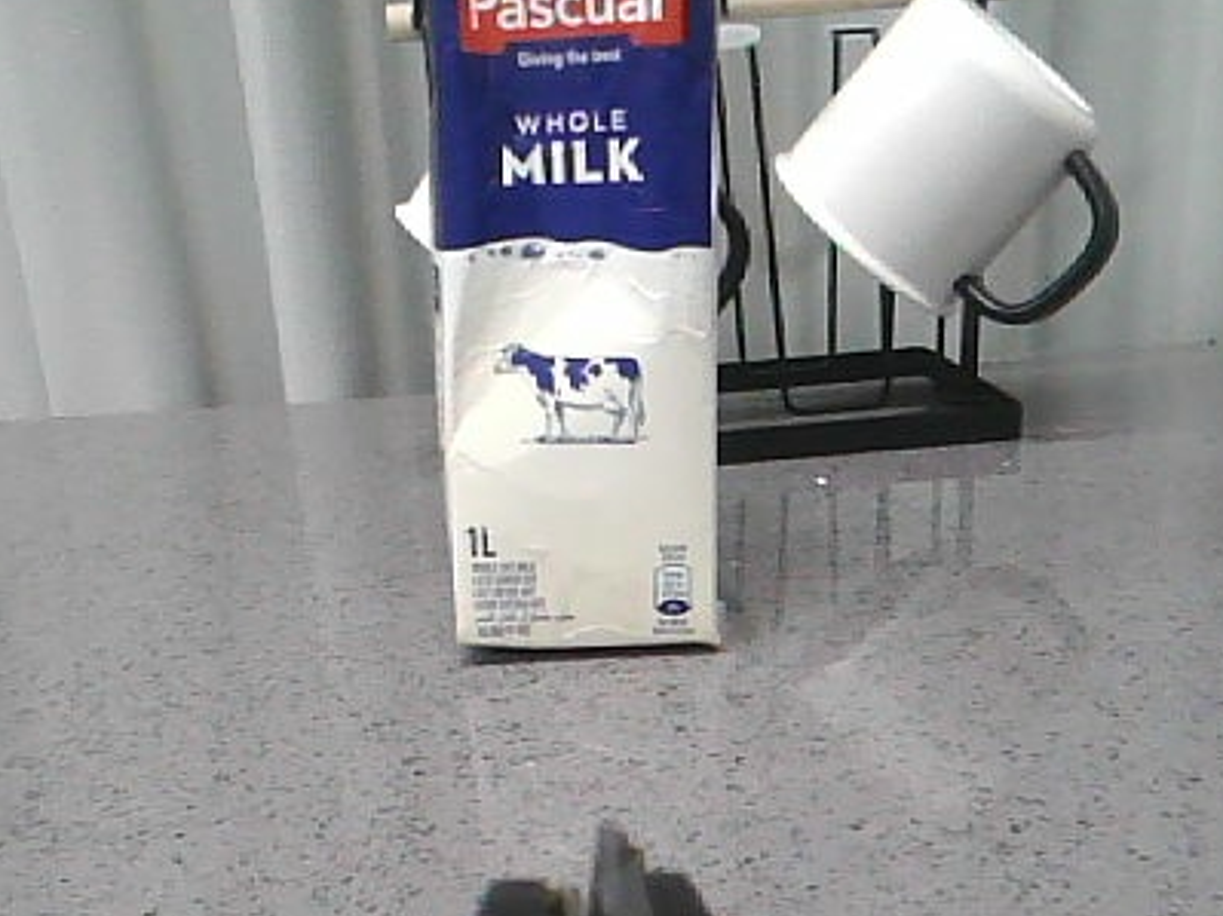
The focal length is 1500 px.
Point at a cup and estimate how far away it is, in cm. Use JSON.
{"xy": [951, 136], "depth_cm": 53.6}
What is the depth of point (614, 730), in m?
0.378
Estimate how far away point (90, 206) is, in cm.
72.7
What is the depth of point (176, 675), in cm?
43.3
